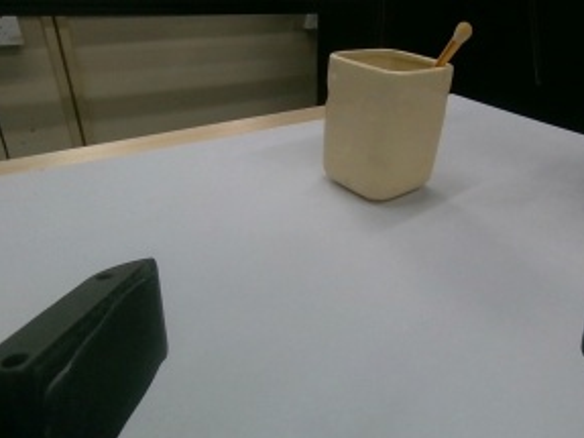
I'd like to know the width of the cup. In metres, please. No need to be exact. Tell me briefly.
0.10 metres wide.
